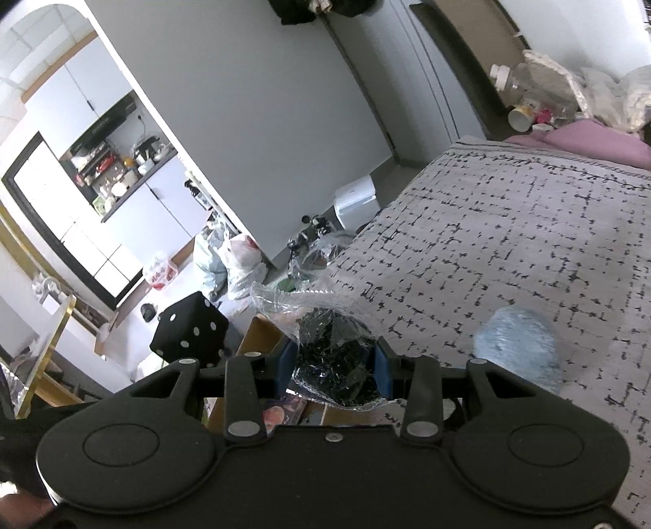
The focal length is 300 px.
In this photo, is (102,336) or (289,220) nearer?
(289,220)

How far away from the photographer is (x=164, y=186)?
80.46 inches

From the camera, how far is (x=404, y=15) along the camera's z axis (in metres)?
0.846

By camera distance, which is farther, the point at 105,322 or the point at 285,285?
the point at 105,322

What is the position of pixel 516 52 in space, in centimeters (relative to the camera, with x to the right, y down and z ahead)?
(54.2, -64.5, 61.0)

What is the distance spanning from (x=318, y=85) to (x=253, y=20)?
1.506 feet

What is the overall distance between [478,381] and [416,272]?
355 millimetres

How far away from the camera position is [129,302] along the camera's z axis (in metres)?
2.376

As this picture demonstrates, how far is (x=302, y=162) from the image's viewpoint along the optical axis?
1.368m

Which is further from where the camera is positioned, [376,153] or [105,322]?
[105,322]

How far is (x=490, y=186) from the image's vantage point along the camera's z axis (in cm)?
44.7

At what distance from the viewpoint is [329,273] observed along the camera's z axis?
0.508m

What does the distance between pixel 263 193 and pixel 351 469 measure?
1.373 m

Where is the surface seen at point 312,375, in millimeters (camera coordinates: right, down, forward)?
(-10, 48, 129)

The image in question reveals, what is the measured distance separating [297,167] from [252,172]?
21.7cm

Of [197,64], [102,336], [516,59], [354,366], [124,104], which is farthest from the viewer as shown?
[102,336]

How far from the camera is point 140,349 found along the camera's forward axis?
66.64 inches

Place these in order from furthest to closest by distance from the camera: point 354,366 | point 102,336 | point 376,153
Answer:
point 102,336
point 376,153
point 354,366

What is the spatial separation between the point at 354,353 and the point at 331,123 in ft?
4.760

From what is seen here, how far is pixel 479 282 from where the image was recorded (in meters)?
0.353

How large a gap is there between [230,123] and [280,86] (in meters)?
0.290

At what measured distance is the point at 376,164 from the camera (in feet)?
5.194

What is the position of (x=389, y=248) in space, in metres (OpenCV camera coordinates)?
(0.089, -0.031, 0.480)
